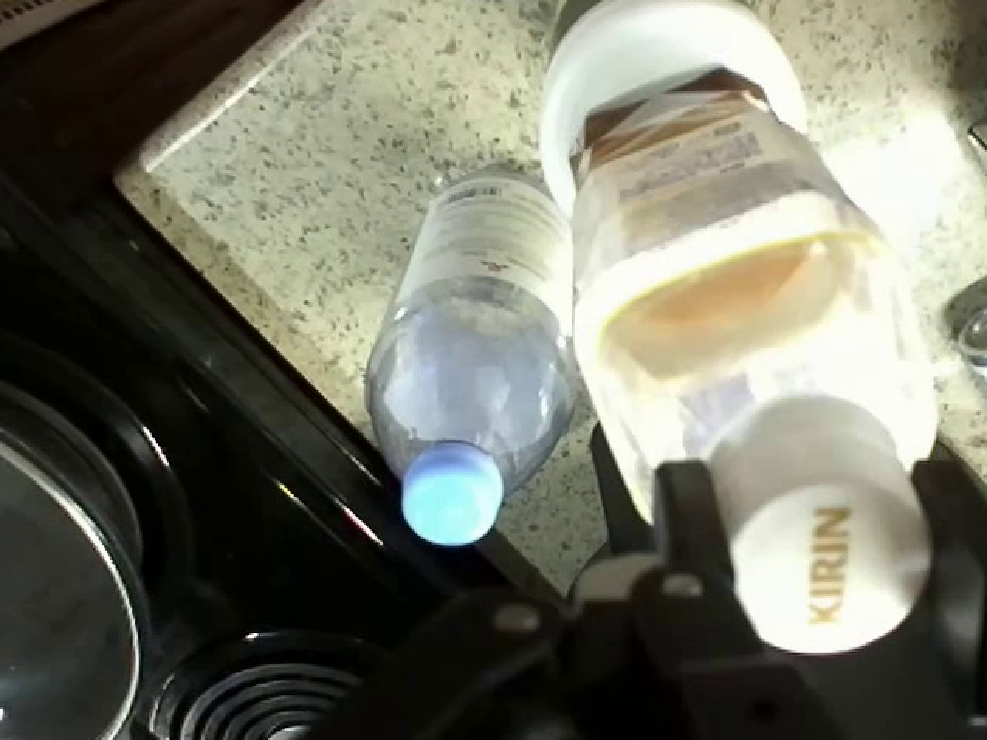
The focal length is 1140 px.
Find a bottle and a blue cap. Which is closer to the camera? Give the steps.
Bottle: at (473, 383), depth ≈ 40.2 cm
Blue cap: at (453, 483), depth ≈ 36.2 cm
Comparison: 36.2 < 40.2
Closer to the camera: blue cap
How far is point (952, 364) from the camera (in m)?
0.63
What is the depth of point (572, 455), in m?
0.65
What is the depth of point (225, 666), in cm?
65.3
